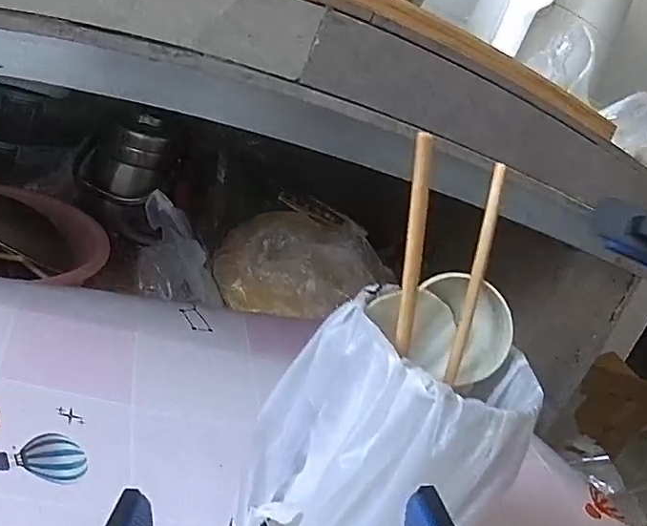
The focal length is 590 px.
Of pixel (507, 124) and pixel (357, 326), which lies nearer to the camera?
Pixel (357, 326)
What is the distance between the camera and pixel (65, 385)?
Approximately 36.8 centimeters
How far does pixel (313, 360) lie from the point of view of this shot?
Approximately 26.0 centimeters
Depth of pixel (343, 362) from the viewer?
Approximately 24.7 centimeters
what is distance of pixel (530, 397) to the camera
Approximately 26.7 centimeters
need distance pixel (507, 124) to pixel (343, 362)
Approximately 28.4 centimeters
